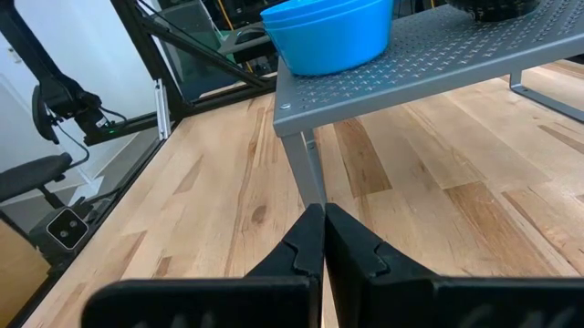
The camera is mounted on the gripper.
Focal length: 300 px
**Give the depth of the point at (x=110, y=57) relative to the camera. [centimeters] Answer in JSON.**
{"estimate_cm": 246.2}

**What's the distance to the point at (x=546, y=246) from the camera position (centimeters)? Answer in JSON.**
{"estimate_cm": 21.9}

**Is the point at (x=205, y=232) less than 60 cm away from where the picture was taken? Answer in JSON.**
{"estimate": true}

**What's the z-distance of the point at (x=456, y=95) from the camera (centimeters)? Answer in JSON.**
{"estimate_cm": 45.6}

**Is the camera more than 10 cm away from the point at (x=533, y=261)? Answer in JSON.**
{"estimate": true}

